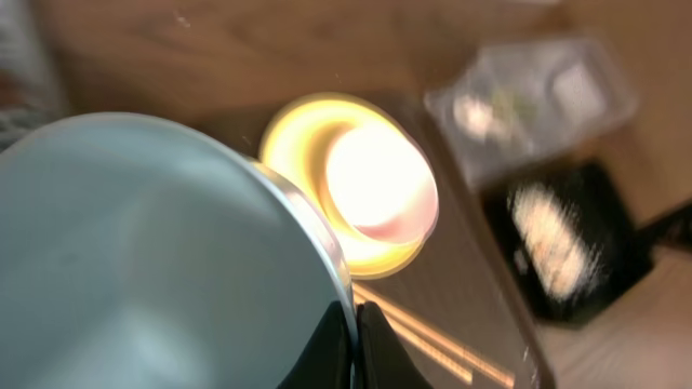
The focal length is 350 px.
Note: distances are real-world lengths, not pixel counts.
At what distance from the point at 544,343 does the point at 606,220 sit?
0.269m

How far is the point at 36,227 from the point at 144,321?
49 mm

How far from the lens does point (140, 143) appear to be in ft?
0.368

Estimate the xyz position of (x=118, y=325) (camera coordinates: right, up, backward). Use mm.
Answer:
(-86, -49, -130)

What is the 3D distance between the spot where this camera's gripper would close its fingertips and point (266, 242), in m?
0.044

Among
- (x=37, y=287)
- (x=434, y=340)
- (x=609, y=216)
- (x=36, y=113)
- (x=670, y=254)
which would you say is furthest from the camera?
(x=670, y=254)

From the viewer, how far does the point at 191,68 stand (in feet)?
1.133

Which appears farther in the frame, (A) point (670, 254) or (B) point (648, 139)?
(B) point (648, 139)

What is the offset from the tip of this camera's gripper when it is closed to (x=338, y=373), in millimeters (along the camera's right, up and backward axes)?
(-1, 4, 36)

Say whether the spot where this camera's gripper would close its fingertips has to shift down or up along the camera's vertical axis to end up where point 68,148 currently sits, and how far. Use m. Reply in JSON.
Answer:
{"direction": "up", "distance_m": 0.048}

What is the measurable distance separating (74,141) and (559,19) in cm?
94.3

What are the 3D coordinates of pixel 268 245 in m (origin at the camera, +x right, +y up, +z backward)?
(-0.028, -0.018, -0.124)

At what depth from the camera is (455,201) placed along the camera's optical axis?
43.8 cm

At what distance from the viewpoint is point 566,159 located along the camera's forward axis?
22.82 inches

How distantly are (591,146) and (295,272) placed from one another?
706 mm

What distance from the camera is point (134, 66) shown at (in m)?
0.321

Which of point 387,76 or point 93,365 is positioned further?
point 387,76

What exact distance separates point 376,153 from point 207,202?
0.839ft

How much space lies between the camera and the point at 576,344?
0.448 meters

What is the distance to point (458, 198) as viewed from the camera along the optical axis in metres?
0.439

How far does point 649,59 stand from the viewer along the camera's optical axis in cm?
70.9

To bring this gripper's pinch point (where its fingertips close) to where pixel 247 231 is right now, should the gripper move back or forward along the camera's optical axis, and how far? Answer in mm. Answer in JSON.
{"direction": "forward", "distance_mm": 30}

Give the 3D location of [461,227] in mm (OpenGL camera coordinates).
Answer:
(137, -39, -428)

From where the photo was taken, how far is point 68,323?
12.2cm

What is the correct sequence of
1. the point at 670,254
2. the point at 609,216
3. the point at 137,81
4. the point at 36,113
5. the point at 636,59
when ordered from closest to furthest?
1. the point at 36,113
2. the point at 137,81
3. the point at 609,216
4. the point at 670,254
5. the point at 636,59

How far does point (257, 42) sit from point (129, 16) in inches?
4.87
